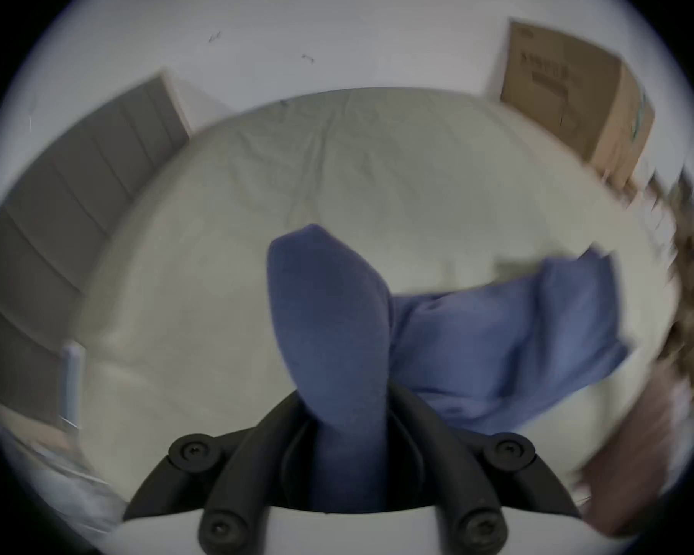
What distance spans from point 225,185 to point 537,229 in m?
0.53

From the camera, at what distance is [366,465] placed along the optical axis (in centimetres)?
6.1

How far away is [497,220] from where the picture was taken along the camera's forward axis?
9.17 inches

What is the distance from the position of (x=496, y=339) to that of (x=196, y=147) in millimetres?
1014

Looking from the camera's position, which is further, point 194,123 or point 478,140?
point 194,123

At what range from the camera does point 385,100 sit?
528 mm

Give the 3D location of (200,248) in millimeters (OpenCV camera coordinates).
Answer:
(-214, -42, 271)

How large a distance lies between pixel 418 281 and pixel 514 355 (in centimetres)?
11.5

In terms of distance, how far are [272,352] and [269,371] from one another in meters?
0.02

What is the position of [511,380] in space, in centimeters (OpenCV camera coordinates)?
(13.5, 8.6, 13.3)

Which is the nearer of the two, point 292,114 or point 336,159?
point 336,159

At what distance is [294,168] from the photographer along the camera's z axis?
13.52 inches

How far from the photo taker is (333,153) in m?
0.35

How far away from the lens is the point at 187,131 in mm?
630

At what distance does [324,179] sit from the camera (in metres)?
0.31

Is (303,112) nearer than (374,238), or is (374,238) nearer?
(374,238)

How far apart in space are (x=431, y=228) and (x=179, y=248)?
0.37 meters

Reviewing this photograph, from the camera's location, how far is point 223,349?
0.19 m

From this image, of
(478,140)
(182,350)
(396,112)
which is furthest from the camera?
(396,112)

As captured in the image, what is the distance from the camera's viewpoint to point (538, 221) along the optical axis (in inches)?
8.86

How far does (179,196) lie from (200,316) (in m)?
0.37

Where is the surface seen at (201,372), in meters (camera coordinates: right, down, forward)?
(-0.148, 0.096, 0.176)

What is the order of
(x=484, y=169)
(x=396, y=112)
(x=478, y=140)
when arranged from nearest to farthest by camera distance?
1. (x=484, y=169)
2. (x=478, y=140)
3. (x=396, y=112)
